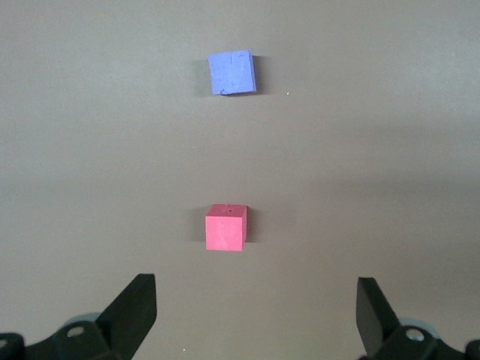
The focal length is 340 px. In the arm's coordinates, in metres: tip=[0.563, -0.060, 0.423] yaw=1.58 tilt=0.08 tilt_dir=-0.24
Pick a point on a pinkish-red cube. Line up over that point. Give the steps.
Pinkish-red cube: pixel (227, 228)
Where the gripper would land: (277, 162)
Offset right in the picture ≈ -0.081 m
Offset up in the picture ≈ -0.098 m
Picture right, in the arm's axes = (cos(yaw), sin(yaw)) = (cos(1.58), sin(1.58)) = (-0.009, 1.000)
Picture up, in the arm's axes = (-sin(yaw), cos(yaw)) = (-1.000, -0.009)
Move = offset right * picture right + offset up * picture up = -0.081 * (-0.009, 1.000) + (-0.098) * (-1.000, -0.009) = (0.099, -0.080) m
Target = tip + move = (0.563, -0.060) + (0.099, -0.080) = (0.662, -0.140) m
Length of the move = sqrt(0.099^2 + (-0.080)^2) = 0.127 m
Lined up before moving (within 0.02 m)? 0.127 >= 0.02, so no
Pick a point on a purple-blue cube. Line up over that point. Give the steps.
Purple-blue cube: pixel (232, 72)
Where the gripper would land: (277, 162)
Offset right in the picture ≈ -0.062 m
Offset up in the picture ≈ 0.146 m
Picture right, in the arm's axes = (cos(yaw), sin(yaw)) = (cos(1.58), sin(1.58)) = (-0.009, 1.000)
Picture up, in the arm's axes = (-sin(yaw), cos(yaw)) = (-1.000, -0.009)
Move = offset right * picture right + offset up * picture up = -0.062 * (-0.009, 1.000) + 0.146 * (-1.000, -0.009) = (-0.145, -0.063) m
Target = tip + move = (0.563, -0.060) + (-0.145, -0.063) = (0.418, -0.123) m
Length of the move = sqrt((-0.145)^2 + (-0.063)^2) = 0.158 m
Lined up before moving (within 0.02 m)? 0.158 >= 0.02, so no
